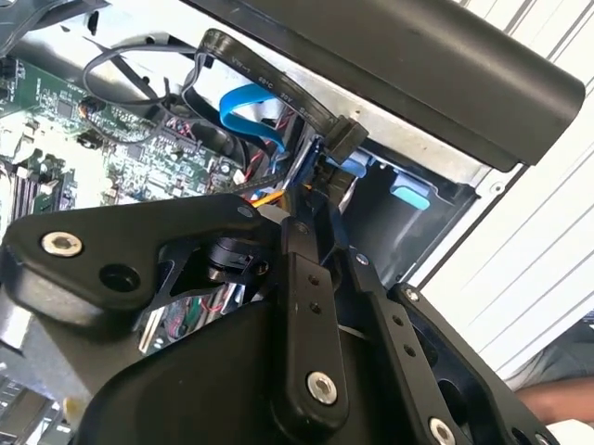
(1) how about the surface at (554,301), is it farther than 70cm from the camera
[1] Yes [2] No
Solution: 2
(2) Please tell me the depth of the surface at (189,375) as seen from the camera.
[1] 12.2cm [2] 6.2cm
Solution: 2
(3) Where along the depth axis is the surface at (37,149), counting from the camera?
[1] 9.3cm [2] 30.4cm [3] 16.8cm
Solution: 2
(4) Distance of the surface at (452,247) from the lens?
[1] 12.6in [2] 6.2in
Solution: 2
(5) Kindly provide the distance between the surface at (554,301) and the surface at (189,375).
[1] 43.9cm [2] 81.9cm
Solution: 1
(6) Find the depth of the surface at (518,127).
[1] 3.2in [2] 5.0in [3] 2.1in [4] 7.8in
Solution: 2
